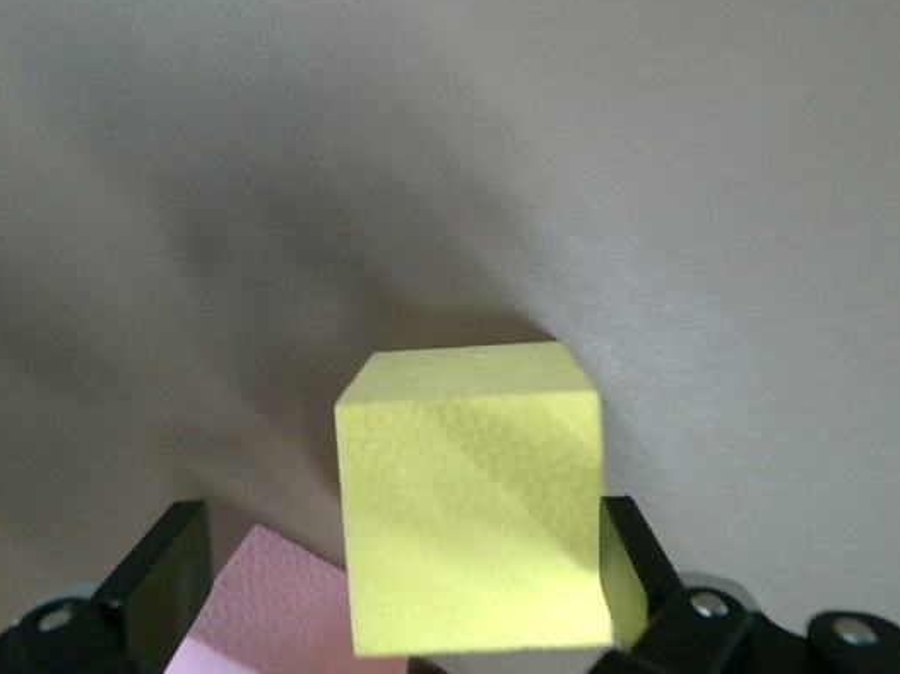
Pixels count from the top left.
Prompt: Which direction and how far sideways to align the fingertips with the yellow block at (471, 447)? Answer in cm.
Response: 1.5 cm to the right.

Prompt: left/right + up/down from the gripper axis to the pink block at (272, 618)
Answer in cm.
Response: 4.1 cm to the left and 4.5 cm down.

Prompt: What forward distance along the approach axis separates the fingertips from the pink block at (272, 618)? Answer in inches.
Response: ~0.9 in.

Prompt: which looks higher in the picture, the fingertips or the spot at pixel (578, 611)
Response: The fingertips.

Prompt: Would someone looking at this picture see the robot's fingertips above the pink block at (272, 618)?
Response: Yes.

